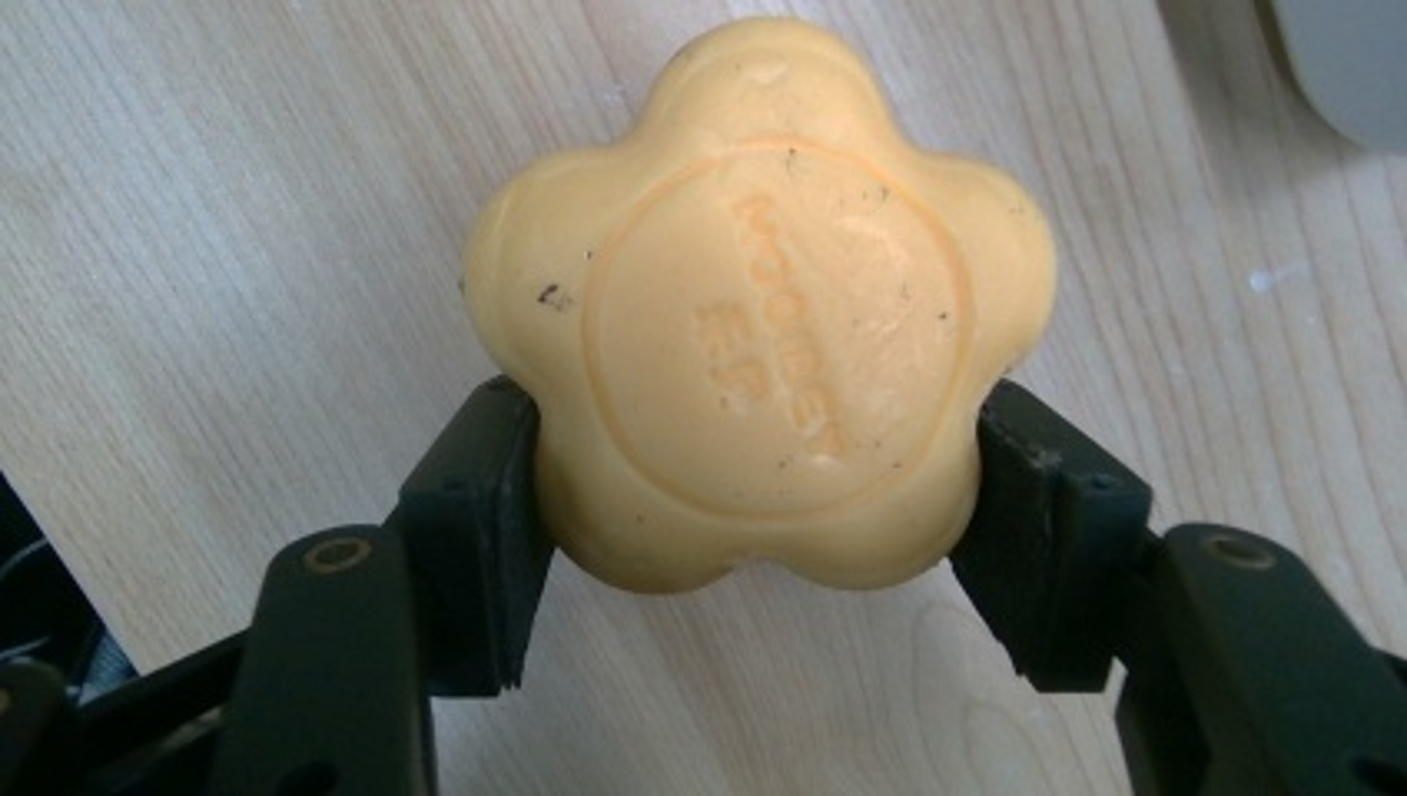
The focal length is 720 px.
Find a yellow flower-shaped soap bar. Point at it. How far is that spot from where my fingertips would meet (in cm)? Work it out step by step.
Where the fingertips would meet: at (759, 439), depth ≈ 11.2 cm
Yellow flower-shaped soap bar: at (758, 280), depth ≈ 6.4 cm
Ahead = object depth - fingertip depth = 6.4 - 11.2 = -4.8 cm
Right of the fingertips ≈ -0.4 cm
Down from the fingertips ≈ -1.7 cm
Total distance = √(ahead² + right² + down²) = √((-4.8)² + (-0.4)² + (-1.7)²) = 5.1 cm
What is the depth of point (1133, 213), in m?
0.119
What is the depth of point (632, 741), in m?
0.128
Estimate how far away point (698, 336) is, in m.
0.066
